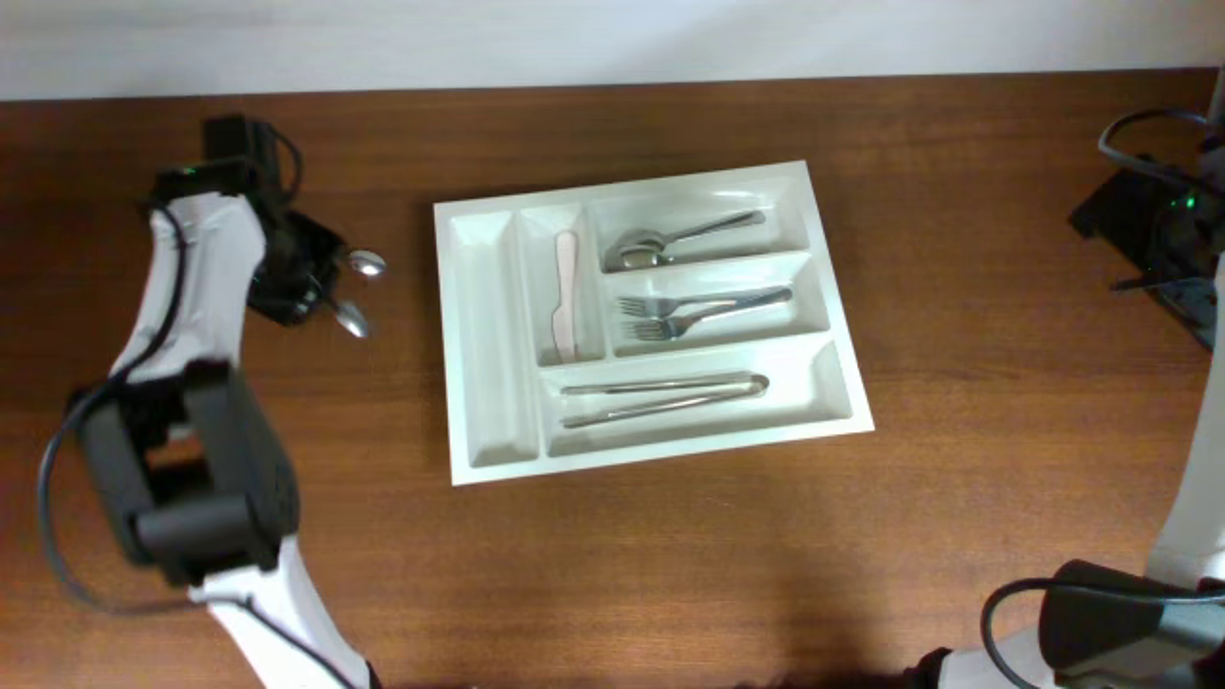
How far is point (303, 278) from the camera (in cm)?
80.6
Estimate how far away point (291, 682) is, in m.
0.622
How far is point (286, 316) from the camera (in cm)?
81.6
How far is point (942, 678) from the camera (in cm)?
67.7
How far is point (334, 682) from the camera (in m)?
0.638
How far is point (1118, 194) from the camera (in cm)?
63.0
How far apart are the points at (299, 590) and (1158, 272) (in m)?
0.626
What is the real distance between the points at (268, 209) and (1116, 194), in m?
0.633
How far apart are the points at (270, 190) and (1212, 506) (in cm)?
64.9
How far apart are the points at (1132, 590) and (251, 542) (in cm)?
48.8
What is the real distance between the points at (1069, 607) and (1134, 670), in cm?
4.7
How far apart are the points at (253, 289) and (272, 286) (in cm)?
4.2
